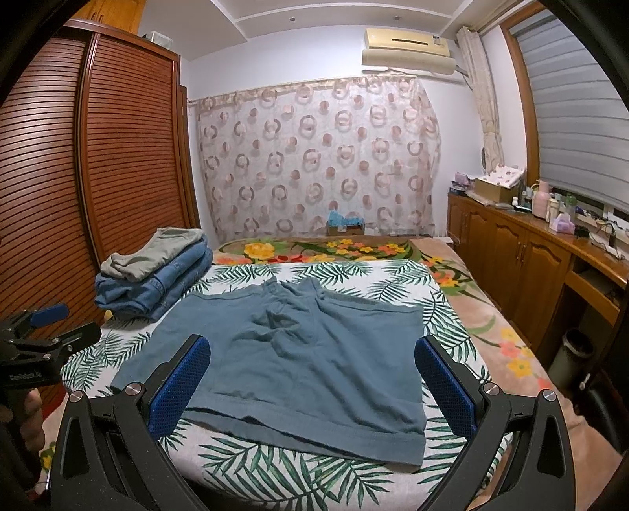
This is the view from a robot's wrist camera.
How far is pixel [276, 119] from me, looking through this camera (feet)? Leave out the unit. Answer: 6.0
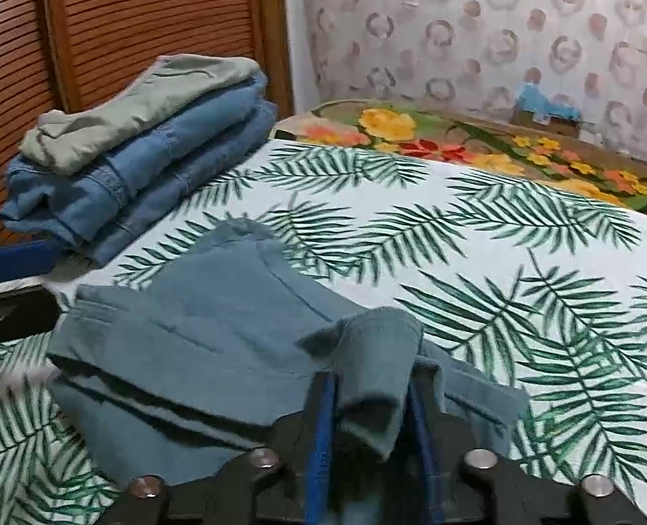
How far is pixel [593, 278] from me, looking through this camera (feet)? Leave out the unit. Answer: 0.7
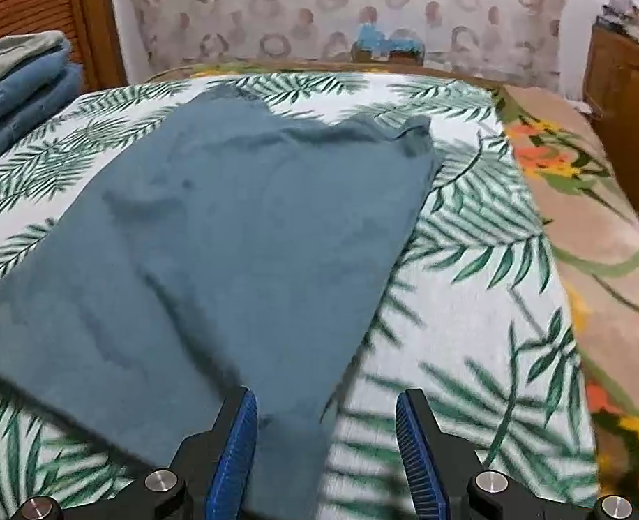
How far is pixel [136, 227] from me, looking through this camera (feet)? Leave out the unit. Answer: 0.7
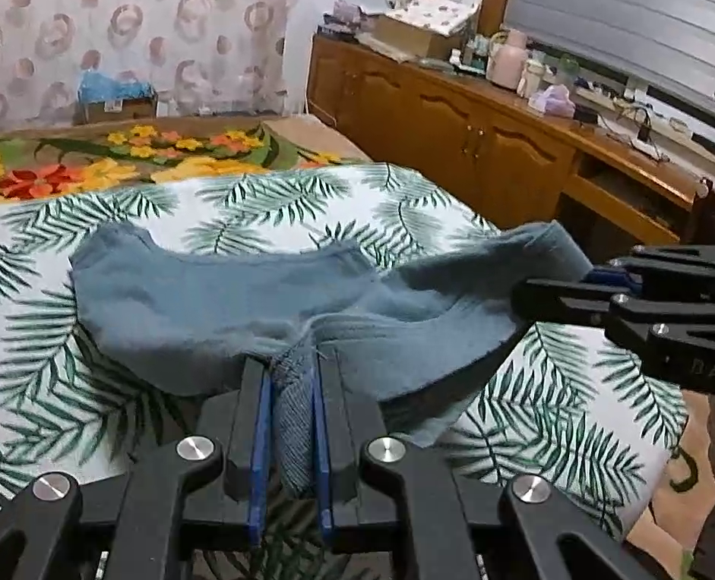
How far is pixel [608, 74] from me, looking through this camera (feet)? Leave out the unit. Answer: 4.8
